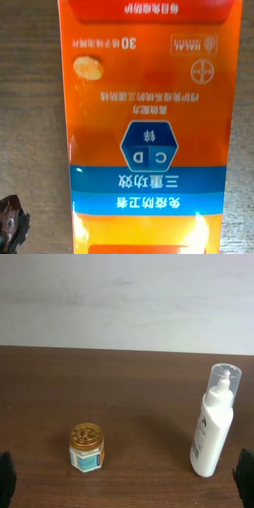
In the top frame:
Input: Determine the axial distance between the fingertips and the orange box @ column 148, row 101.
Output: 18 mm forward.
